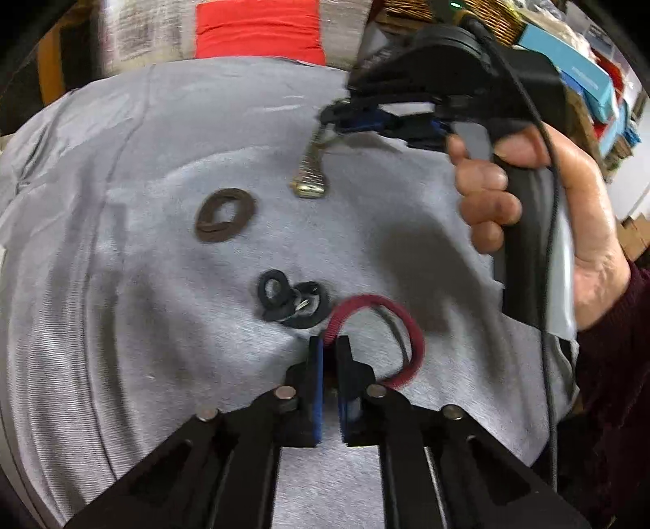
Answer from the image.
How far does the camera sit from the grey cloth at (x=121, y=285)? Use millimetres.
126
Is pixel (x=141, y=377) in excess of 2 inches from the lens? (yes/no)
Yes
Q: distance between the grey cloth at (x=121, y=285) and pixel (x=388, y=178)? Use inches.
9.2
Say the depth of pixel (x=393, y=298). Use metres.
0.148
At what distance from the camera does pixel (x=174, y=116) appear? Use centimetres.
25.9
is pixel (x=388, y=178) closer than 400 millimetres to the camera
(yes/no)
Yes
